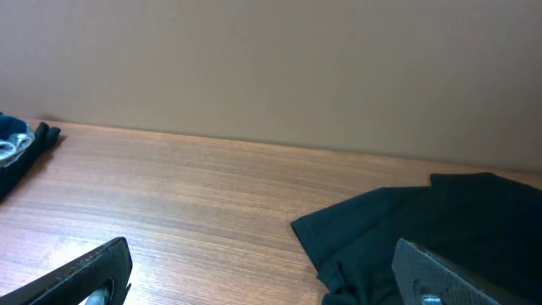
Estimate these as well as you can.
By how much should the gripper move forward to bring its tips level with the cloth located at column 471, row 216? Around 26.6 centimeters
Is the cloth located at column 471, row 216 found on the right side of the jaws from the camera's view? Yes or no? Yes
